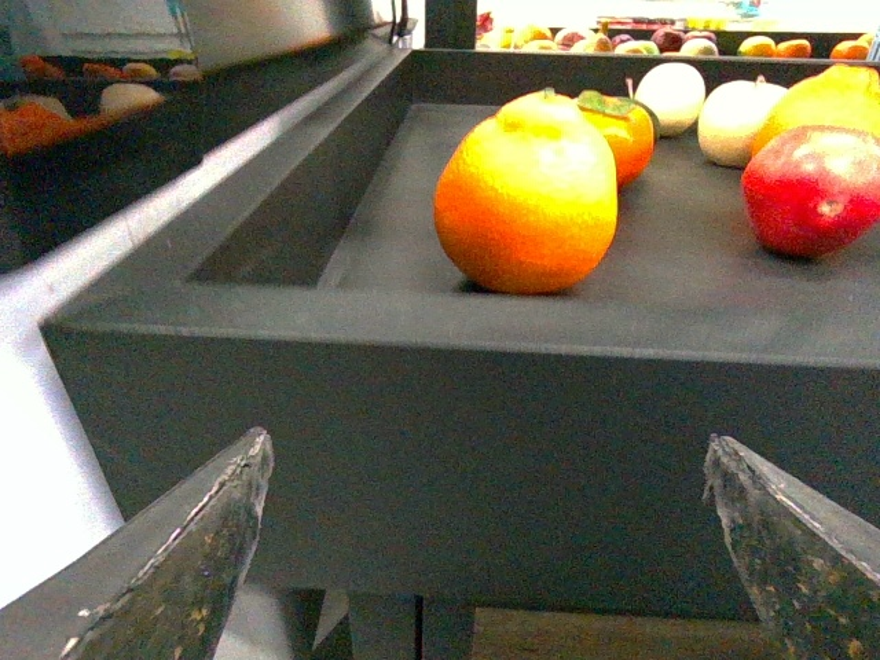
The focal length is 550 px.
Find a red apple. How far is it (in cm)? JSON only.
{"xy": [811, 186], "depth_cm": 30.0}
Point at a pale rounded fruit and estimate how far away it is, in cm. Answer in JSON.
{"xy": [734, 110], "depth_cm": 46.5}
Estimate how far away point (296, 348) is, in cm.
15.1
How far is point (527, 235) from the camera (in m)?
0.24
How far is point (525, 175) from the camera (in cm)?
23.3
